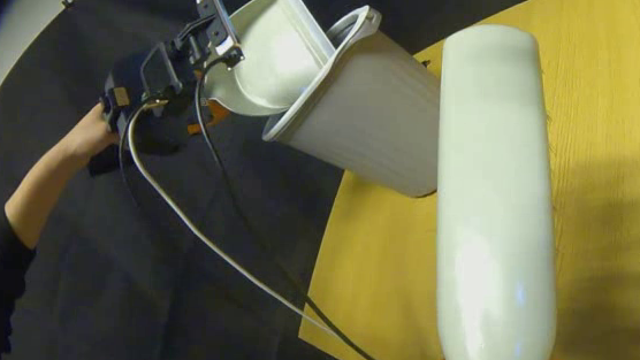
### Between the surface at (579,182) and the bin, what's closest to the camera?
The closer one is the surface at (579,182).

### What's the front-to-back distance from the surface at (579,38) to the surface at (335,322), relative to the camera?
About 21.7 centimeters.

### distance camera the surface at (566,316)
Around 24.6 centimeters.

